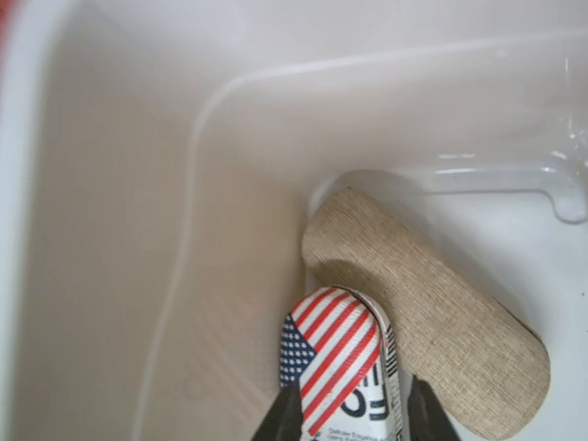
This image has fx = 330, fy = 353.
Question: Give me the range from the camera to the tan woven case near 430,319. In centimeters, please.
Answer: 17.4

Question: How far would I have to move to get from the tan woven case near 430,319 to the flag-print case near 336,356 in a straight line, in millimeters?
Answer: 54

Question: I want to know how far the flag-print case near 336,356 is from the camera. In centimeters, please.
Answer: 17.3

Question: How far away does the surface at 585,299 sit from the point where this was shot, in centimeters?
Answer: 17.9

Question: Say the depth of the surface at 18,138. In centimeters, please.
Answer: 8.7

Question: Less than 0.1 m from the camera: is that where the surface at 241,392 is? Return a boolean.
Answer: false

